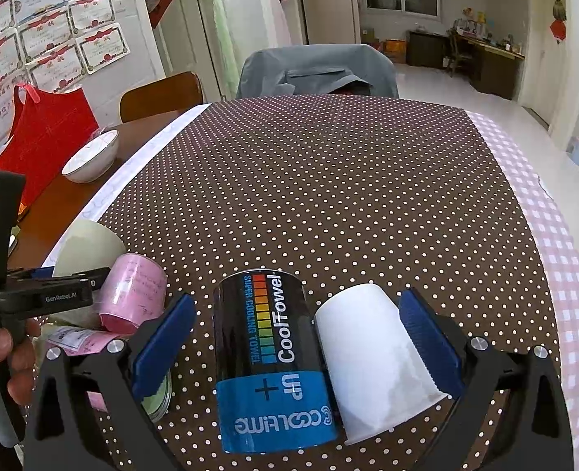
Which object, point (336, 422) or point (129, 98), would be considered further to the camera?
point (129, 98)

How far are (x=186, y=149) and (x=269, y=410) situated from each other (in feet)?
1.42

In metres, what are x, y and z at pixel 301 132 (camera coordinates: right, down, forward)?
(0.018, -0.166, 0.390)

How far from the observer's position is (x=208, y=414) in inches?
5.89

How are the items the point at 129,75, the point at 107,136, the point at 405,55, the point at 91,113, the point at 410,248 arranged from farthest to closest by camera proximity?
the point at 405,55
the point at 129,75
the point at 91,113
the point at 107,136
the point at 410,248

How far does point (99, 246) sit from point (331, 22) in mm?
3759

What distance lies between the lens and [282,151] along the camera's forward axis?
357 millimetres

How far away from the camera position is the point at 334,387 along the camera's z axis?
12.1 cm

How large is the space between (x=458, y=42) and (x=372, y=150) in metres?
4.35

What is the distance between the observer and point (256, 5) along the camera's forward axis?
4.695ft

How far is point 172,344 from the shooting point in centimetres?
9.1

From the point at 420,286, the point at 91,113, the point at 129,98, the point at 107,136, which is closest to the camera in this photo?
the point at 420,286

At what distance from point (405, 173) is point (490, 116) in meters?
2.84

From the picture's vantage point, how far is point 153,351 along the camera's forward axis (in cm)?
7.5

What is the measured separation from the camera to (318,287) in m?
0.21

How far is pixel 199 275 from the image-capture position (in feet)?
0.77

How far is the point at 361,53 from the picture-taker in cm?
60.0

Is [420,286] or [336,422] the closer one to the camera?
[336,422]

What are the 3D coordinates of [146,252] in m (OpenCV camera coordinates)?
(-0.166, 0.022, 0.264)

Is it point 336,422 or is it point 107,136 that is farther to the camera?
point 107,136

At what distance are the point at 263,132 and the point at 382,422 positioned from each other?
420 millimetres

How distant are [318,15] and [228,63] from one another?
185.7cm

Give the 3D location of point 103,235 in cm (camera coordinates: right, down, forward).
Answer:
(-19.3, 0.3, 21.4)
